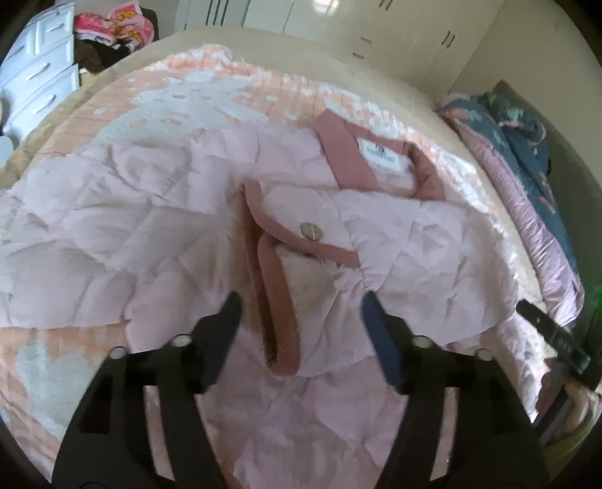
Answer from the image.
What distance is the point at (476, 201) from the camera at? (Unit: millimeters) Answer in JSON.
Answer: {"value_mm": 457}
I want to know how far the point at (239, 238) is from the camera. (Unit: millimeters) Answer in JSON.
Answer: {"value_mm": 170}
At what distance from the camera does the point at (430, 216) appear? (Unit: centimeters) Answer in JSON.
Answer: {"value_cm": 23.2}
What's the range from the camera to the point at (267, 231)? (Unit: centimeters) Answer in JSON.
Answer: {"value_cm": 14.0}
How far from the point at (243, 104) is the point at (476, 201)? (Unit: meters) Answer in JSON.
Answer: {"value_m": 0.570}
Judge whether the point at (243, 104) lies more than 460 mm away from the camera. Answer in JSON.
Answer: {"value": false}
